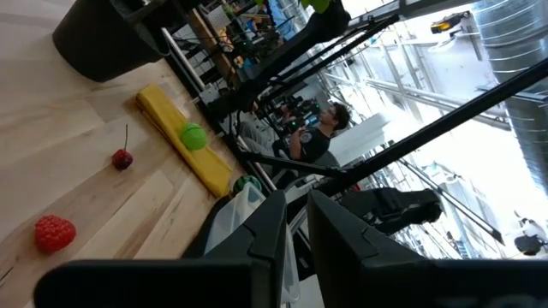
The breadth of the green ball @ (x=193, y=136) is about 0.051 m.
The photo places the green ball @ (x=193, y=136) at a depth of 0.503 m.
